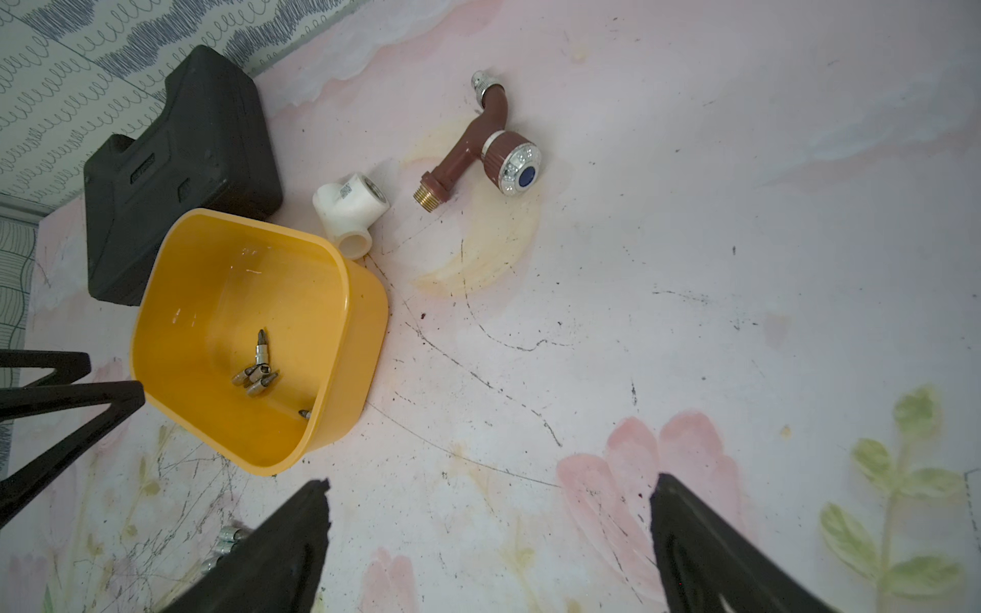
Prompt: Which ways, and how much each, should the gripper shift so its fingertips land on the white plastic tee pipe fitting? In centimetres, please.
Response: Left: 11.8 cm / up: 2.5 cm / forward: 22.8 cm

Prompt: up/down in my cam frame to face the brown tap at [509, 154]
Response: Up

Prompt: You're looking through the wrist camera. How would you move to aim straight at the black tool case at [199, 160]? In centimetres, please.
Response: Left: 27.8 cm / up: 5.2 cm

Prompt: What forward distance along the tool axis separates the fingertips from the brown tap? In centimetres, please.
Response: 19.2 cm

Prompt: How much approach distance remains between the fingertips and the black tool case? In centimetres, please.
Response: 28.5 cm

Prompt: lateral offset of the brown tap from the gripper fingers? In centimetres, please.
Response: Right: 1.4 cm

